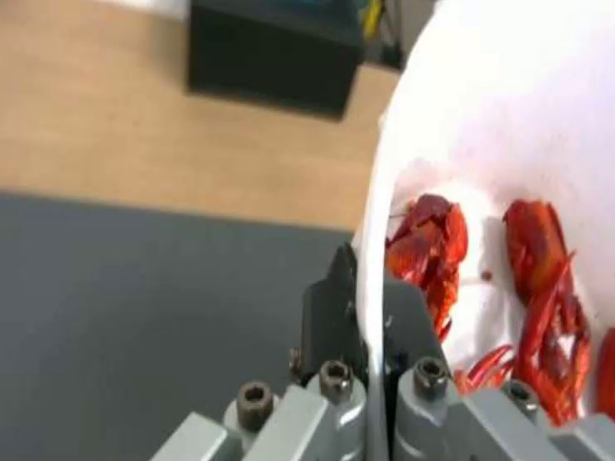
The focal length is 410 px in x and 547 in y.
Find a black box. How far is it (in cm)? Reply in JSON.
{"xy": [265, 46], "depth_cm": 46.1}
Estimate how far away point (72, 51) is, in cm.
47.4
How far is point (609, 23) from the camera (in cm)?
17.3
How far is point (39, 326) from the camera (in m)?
0.324
